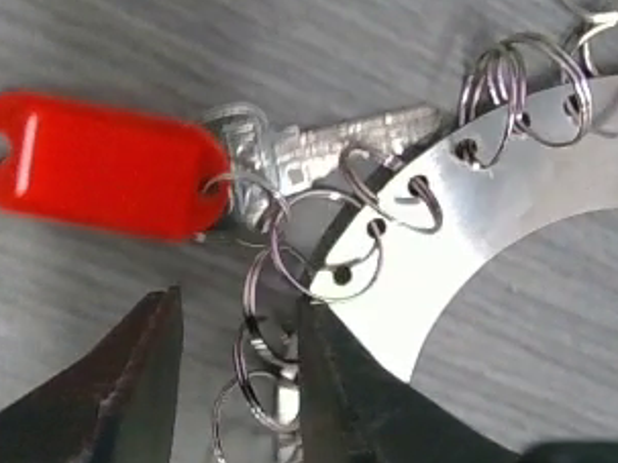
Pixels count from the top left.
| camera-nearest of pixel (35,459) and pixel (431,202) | Pixel (35,459). |
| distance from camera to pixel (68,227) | 146 millimeters. |
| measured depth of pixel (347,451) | 78 millimeters. |
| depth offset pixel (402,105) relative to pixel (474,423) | -24 millimeters. |
